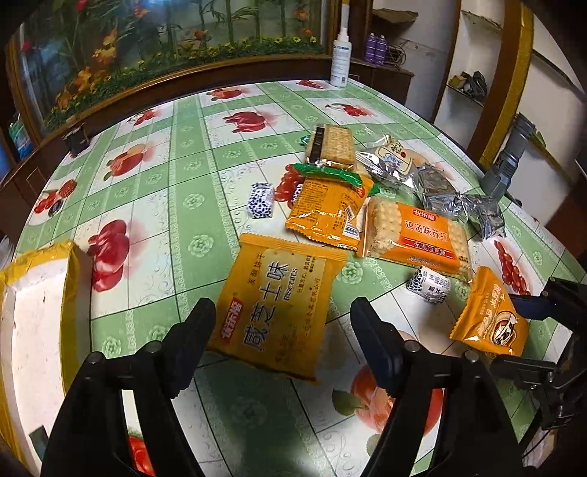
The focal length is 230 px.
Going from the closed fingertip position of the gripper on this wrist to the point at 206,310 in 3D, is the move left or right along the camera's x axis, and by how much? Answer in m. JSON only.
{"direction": "left", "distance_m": 0.036}

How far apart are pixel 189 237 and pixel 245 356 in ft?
0.382

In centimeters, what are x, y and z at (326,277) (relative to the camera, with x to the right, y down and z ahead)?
(2.9, 2.5, 14.7)

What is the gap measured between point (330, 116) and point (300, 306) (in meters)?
0.337

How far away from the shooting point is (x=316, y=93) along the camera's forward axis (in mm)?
426

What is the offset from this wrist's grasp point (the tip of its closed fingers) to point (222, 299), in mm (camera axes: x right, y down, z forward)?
(-39, 3, 10)

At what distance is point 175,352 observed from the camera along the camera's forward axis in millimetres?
70

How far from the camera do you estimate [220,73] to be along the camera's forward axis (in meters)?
0.886

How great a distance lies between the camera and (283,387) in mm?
121

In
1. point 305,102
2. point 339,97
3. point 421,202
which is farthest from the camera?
point 339,97

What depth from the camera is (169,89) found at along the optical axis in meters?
0.833

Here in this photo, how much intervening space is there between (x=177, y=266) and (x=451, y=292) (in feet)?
0.783

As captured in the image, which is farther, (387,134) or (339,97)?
(339,97)

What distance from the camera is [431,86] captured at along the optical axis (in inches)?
40.30

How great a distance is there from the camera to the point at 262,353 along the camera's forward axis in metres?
0.121

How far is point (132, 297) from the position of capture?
0.154 metres

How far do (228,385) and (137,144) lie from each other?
15.23 inches

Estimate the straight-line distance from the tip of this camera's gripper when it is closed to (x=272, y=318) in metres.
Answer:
0.013

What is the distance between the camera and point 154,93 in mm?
807

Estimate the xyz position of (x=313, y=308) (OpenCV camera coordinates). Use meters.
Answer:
(0.019, 0.042, 0.135)

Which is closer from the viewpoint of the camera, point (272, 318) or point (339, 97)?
point (272, 318)

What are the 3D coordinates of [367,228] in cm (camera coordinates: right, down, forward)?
(7.1, -1.1, 18.0)

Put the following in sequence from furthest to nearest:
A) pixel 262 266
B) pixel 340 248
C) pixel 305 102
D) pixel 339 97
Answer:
pixel 339 97 > pixel 305 102 > pixel 340 248 > pixel 262 266

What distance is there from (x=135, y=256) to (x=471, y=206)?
360mm

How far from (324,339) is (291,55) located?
1348 mm

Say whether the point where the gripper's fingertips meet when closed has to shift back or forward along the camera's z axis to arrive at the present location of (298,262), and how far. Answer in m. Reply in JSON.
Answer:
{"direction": "forward", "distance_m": 0.023}

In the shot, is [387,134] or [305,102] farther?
[305,102]
